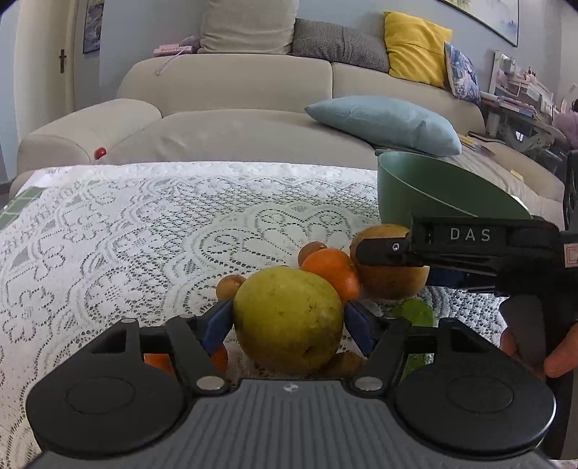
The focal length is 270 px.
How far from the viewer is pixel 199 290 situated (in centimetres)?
20.6

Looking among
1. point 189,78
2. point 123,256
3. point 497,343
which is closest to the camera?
point 497,343

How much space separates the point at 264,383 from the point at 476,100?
1.776 m

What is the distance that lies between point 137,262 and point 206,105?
101.1 centimetres

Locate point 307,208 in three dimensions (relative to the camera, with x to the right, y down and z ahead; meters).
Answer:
(0.022, -0.041, 0.335)

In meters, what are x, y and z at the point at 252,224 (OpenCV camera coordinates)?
(-0.042, -0.018, 0.294)

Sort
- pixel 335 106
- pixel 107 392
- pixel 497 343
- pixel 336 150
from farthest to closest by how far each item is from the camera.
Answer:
pixel 335 106
pixel 336 150
pixel 497 343
pixel 107 392

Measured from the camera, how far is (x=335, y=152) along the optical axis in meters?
0.580

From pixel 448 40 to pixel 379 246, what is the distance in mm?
1669

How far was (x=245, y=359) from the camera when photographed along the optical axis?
160 mm

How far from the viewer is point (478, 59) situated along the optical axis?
1125 mm

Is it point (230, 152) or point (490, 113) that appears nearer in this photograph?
point (230, 152)

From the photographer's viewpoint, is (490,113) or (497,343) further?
(490,113)

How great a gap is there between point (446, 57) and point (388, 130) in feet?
3.291

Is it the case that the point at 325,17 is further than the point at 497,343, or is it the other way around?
the point at 325,17

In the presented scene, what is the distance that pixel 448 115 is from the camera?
1.166m

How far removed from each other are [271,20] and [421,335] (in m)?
1.363

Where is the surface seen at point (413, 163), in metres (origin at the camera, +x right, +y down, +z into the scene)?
(0.167, -0.106, 0.329)

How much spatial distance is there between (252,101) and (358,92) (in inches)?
19.33

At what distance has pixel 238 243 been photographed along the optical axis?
263 millimetres

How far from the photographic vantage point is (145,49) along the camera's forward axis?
0.973 metres

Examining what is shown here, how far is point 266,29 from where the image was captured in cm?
95.6

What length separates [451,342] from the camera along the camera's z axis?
80 millimetres
